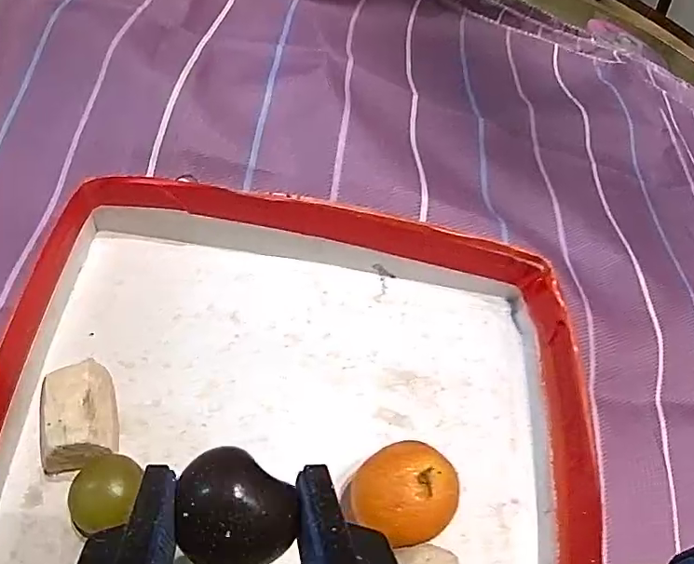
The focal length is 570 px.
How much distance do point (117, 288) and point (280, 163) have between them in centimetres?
9.7

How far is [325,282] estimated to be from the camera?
23.9 centimetres

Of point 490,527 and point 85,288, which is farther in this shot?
point 85,288

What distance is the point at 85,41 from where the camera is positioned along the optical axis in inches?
10.32

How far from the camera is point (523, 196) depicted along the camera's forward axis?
30.5 centimetres

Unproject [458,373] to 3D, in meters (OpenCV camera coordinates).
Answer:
(0.045, 0.036, 0.225)

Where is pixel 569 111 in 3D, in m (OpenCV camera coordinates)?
(0.165, -0.124, 0.382)

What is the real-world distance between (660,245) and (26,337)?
337 millimetres

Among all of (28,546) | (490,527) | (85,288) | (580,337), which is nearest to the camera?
(28,546)

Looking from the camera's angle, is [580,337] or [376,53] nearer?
[580,337]

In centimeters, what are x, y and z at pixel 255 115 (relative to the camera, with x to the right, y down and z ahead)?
(-4.3, -8.3, 27.5)

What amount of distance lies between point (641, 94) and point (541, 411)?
1.080ft

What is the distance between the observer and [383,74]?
33.3 cm

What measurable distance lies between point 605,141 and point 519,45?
0.397 feet

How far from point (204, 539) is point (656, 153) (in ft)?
1.313

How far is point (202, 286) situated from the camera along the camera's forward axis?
8.85 inches

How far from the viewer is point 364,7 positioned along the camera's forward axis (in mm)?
389

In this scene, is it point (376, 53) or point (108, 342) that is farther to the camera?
point (376, 53)

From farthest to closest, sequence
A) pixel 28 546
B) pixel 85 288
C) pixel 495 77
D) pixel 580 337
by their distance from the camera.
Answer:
pixel 495 77 → pixel 580 337 → pixel 85 288 → pixel 28 546

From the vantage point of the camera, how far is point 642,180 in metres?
0.357

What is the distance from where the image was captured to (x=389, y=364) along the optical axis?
221 millimetres

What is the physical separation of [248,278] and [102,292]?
60 millimetres

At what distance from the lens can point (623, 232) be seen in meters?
0.311
